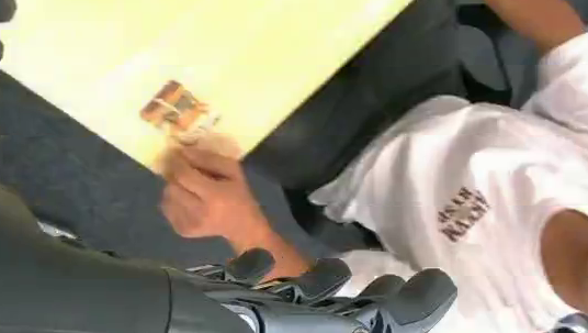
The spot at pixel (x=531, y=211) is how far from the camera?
71.3 cm or so.
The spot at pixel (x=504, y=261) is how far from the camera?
72.5 cm or so.
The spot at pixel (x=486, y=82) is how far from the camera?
114.1 cm or so.
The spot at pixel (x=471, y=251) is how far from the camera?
75.3 cm or so.
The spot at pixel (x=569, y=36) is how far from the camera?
71.3 cm or so.
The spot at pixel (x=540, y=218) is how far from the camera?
70.4 cm or so.
